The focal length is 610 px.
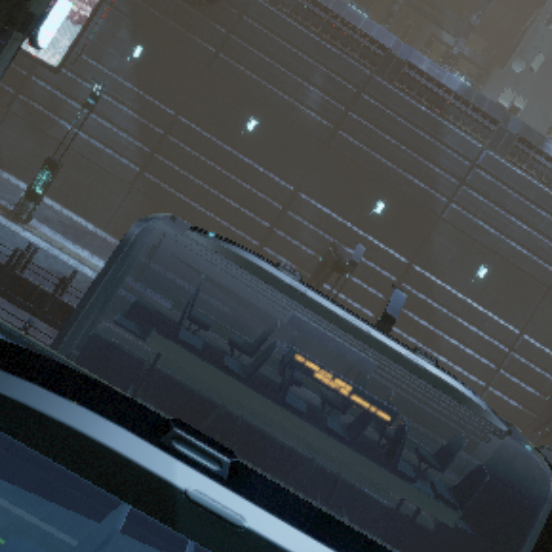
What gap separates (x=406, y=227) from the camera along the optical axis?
26.5m

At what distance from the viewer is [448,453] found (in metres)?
11.6

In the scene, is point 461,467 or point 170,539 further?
point 461,467

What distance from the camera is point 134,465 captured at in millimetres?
3528

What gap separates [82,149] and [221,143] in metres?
5.83

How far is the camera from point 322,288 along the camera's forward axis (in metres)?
26.9

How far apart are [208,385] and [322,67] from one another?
17385 mm

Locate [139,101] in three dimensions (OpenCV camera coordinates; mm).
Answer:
(-5706, -7482, 25423)

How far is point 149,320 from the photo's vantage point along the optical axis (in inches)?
431

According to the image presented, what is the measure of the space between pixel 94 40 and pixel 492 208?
60.9ft

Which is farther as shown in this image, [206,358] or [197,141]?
[197,141]

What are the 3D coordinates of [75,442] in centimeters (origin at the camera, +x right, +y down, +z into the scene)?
(-105, 85, 350)

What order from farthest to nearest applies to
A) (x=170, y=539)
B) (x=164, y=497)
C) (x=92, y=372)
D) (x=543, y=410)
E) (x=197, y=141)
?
(x=543, y=410), (x=197, y=141), (x=92, y=372), (x=170, y=539), (x=164, y=497)

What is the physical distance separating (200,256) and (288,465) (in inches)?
615

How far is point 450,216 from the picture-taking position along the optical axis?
26181mm

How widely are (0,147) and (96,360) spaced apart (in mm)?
17782

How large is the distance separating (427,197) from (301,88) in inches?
284

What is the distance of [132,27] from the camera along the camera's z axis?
985 inches

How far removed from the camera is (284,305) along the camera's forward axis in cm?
2730

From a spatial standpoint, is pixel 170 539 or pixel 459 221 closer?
pixel 170 539

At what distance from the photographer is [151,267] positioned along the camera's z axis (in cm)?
2605

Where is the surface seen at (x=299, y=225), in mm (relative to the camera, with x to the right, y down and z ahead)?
(1092, -2331, 26371)

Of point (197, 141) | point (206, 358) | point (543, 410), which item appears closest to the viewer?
point (206, 358)
